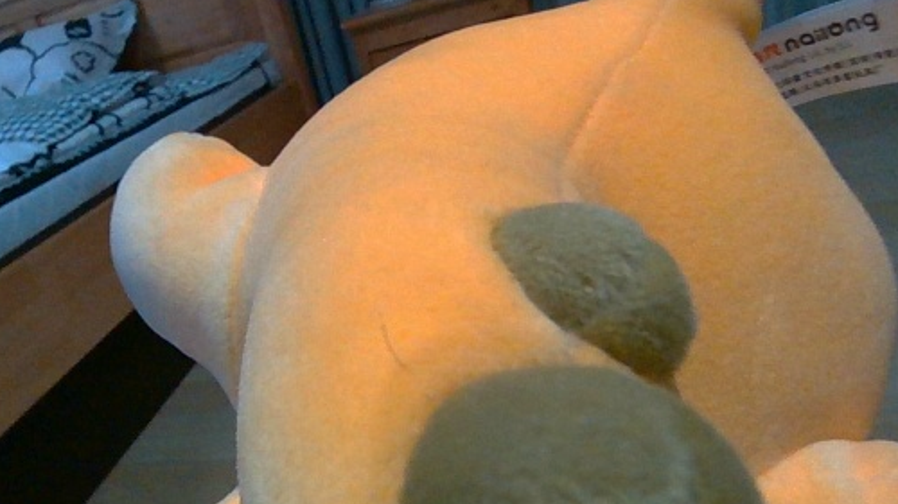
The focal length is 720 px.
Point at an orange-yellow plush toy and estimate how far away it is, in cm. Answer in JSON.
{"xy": [430, 325], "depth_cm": 6.5}
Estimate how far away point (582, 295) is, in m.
0.07
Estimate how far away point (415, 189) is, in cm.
8.1
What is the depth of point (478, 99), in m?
0.11
